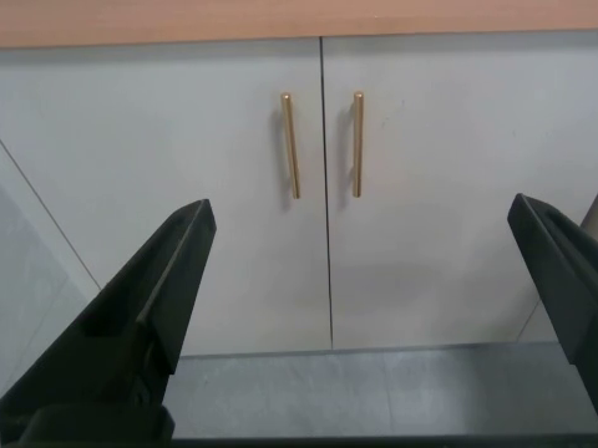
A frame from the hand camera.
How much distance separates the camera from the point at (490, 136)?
19.1 inches

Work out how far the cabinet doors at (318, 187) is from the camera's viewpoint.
21.3 inches

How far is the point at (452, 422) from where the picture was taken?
31.6 inches

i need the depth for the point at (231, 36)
15.7 inches

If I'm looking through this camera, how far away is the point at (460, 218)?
22.9 inches

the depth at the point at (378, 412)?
32.7 inches

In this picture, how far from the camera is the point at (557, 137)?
19.1 inches

